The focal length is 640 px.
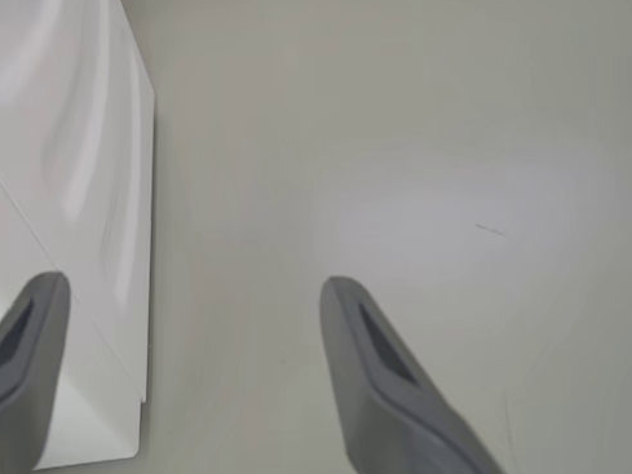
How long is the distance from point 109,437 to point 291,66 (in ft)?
1.49

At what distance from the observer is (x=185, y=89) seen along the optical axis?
0.71 metres

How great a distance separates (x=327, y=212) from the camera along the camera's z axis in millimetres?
561

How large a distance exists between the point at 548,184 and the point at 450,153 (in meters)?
0.08

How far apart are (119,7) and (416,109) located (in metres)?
0.30

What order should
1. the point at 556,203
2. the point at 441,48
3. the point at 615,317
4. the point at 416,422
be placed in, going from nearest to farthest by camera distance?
the point at 416,422 < the point at 615,317 < the point at 556,203 < the point at 441,48

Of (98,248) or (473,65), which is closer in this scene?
(98,248)

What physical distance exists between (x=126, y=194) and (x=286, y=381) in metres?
0.19

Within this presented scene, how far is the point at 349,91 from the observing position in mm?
664

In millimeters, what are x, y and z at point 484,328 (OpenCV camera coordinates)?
(109, 61, 473)

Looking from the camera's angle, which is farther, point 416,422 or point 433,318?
point 433,318

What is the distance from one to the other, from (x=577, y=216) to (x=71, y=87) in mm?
377

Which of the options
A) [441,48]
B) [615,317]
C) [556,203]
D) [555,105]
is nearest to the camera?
[615,317]

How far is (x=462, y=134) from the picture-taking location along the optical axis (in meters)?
0.60

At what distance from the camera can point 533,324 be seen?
0.47 meters

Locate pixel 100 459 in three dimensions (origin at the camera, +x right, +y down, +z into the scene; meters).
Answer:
(-0.139, 0.145, 0.410)

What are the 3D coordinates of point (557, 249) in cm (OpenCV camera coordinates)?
(16.7, 0.8, 50.6)

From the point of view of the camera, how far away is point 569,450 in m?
0.42

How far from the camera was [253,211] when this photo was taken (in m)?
0.57

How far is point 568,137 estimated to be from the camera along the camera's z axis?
576 millimetres

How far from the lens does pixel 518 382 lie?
44.6 centimetres

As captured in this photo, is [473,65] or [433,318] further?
[473,65]

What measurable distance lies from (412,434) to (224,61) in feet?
2.28
